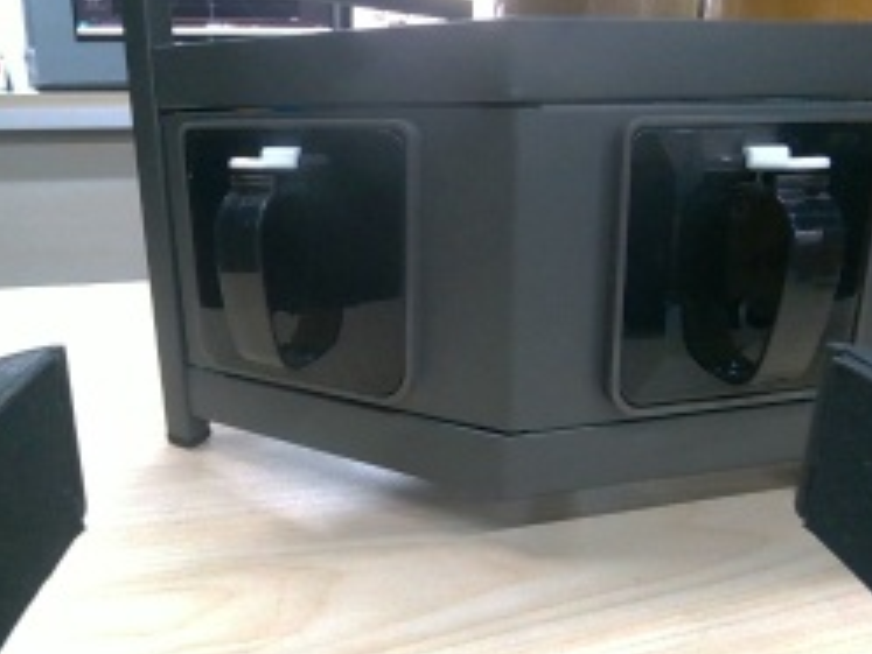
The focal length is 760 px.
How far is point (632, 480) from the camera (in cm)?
18.9
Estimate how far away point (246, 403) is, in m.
0.222
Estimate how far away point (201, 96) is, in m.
0.202
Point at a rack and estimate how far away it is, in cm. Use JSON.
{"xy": [499, 253], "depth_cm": 16.8}
